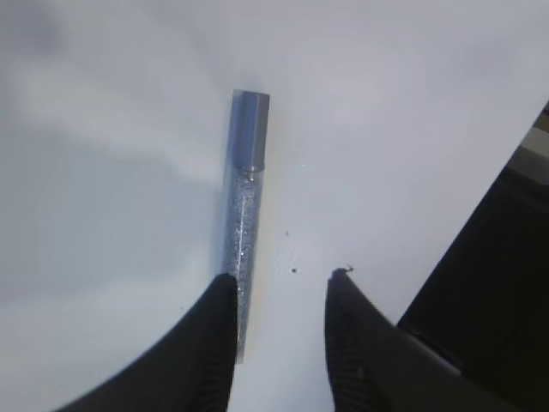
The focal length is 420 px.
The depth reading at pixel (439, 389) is 3 in.
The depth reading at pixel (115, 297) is 8 in.
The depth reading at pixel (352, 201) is 8 in.
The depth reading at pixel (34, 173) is 7 in.
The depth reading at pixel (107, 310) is 8 in.
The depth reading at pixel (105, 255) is 7 in.
